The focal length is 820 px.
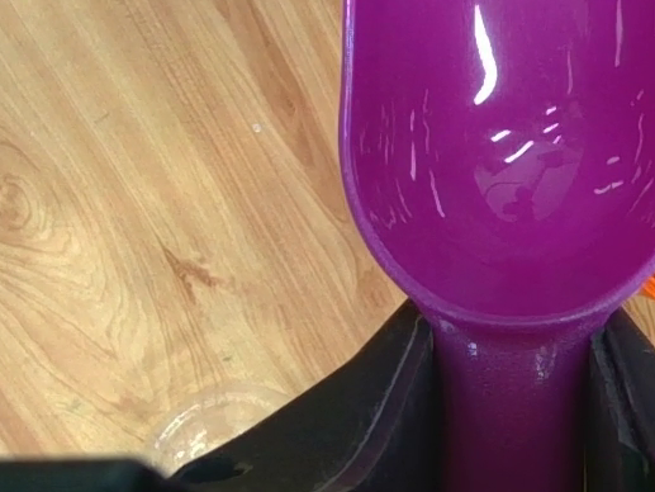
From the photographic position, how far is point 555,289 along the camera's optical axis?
0.12m

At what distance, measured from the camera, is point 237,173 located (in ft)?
1.07

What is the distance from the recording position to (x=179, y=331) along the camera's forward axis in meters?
0.33

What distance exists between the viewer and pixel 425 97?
4.91 inches

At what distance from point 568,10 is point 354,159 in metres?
0.04

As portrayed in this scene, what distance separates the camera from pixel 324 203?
33.8 cm

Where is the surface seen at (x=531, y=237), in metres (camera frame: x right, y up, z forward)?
(0.031, 0.001, 0.120)

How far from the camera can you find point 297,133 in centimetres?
32.9

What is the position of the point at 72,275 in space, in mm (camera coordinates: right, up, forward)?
(-86, -10, 313)

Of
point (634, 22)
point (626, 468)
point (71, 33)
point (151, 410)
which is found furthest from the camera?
point (151, 410)

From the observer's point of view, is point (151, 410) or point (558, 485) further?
point (151, 410)

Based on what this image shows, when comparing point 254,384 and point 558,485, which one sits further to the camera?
point 254,384

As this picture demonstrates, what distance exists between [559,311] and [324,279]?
23.2 cm

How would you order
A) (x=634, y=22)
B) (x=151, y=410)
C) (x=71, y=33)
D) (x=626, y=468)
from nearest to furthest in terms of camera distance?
(x=626, y=468) → (x=634, y=22) → (x=71, y=33) → (x=151, y=410)

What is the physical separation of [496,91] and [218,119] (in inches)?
8.17

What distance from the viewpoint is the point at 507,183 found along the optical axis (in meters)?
0.12

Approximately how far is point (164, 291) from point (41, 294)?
0.04m

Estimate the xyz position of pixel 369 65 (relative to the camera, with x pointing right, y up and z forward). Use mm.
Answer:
(7, 27, 125)

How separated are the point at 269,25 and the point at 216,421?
6.09 inches

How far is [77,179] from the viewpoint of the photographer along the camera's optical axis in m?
0.31

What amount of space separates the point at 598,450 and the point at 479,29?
6.8cm

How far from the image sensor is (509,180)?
0.12 metres

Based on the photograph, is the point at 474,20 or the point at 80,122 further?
the point at 80,122
